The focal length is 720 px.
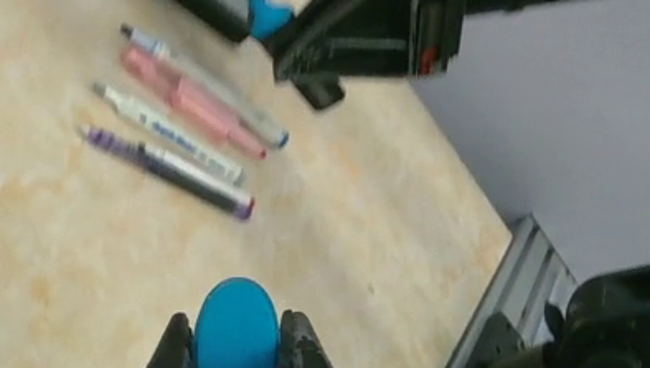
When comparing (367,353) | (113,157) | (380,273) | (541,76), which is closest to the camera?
(113,157)

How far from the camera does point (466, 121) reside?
81.2 centimetres

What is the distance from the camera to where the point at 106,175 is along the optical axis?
382 millimetres

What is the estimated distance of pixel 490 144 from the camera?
2.656ft

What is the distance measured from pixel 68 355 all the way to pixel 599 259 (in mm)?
650

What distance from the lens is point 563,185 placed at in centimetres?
79.7

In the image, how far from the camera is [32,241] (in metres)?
0.325

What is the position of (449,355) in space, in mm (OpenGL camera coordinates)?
(95, -134, -560)

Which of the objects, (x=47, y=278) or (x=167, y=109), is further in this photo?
(x=167, y=109)

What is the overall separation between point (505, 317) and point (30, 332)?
0.465 m

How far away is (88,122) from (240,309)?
30.1 centimetres

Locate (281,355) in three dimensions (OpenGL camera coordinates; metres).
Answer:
(-0.007, -0.028, -0.116)

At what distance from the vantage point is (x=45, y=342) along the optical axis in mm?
304

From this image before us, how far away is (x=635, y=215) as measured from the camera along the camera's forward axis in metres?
0.778

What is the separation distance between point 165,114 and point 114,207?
8.9 centimetres

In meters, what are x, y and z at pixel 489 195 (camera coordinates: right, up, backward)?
(0.182, -0.015, -0.832)

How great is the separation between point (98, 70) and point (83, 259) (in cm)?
13.0

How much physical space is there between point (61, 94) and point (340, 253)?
0.742 ft

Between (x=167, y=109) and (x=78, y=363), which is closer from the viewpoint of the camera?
(x=78, y=363)

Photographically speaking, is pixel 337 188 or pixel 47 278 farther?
pixel 337 188

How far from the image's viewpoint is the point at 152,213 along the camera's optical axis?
0.394 meters

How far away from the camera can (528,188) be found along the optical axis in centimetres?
81.1

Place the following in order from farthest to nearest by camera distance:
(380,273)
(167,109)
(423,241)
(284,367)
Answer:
1. (423,241)
2. (380,273)
3. (167,109)
4. (284,367)
